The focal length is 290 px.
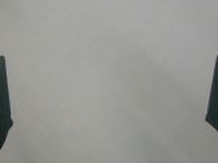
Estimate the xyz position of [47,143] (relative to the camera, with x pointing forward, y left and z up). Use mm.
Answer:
(188, 40, -41)

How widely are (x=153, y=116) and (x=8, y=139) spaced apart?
0.098 metres

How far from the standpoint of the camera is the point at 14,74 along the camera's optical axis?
217mm

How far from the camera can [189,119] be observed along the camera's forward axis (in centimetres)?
17.8

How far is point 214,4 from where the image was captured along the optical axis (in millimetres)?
212

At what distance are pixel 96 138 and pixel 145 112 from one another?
34mm

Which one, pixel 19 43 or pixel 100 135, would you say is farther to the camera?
pixel 19 43

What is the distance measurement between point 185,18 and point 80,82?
3.43 inches

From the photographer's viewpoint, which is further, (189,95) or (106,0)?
(106,0)

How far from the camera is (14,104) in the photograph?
0.673ft

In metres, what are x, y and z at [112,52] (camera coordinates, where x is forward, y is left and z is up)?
(0.209, -0.002, 0.021)

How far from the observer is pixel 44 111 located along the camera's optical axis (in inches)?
7.81

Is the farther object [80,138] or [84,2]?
[84,2]

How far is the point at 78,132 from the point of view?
0.187m

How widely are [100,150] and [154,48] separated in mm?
79

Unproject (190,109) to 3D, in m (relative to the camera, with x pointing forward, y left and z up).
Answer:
(0.181, -0.049, -0.017)

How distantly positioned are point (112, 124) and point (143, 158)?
2.8cm

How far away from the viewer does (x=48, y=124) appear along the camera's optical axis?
7.61 inches

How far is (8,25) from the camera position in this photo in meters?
0.240

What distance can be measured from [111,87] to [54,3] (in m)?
0.096

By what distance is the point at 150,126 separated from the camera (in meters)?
0.181
